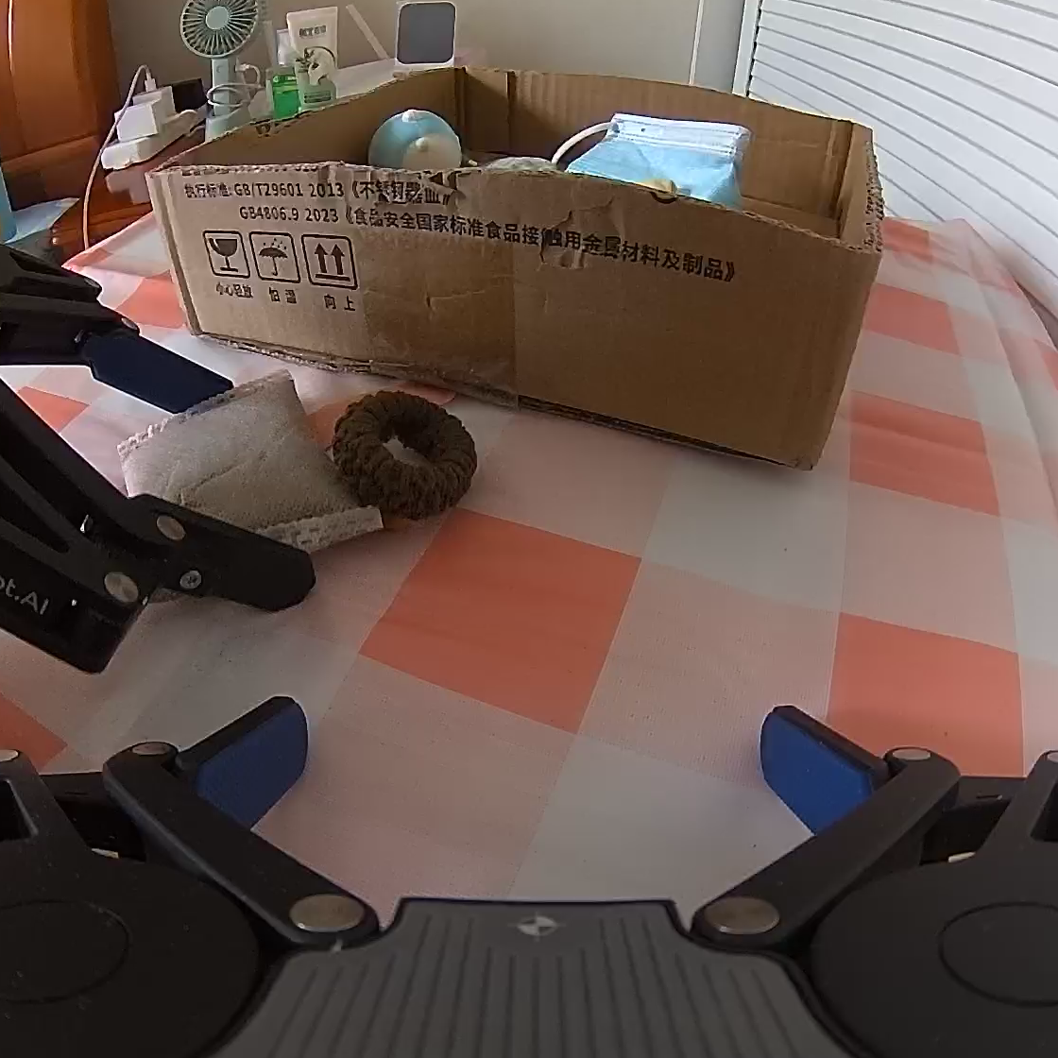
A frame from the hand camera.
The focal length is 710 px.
Q: Measure the width of the brown knitted hair scrunchie seen at (405, 489) from the image.
A: The estimated width of the brown knitted hair scrunchie seen at (405, 489) is 41 millimeters.
Q: If I'm looking through this camera, how far away is the teal round toy seen at (416, 140)?
A: The camera's distance to the teal round toy seen at (416, 140) comes out to 298 millimeters.
